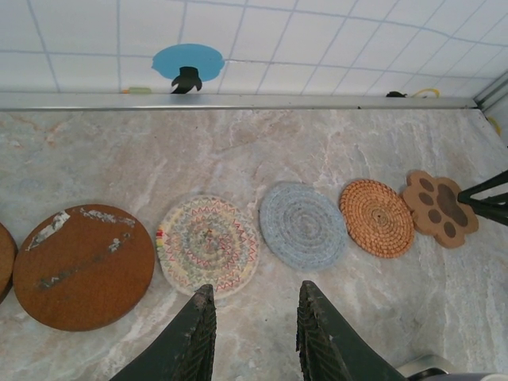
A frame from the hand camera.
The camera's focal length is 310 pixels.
To centre the reddish-brown coaster at [83, 266], which direction would be counterproductive to pan, right or left?
A: left
B: right
B: right

Imagine arms parked at each side of the frame. Which arm, right or left, would need to stretch more to reach the orange wicker coaster at [376, 214]?
A: right
B: left
B: left

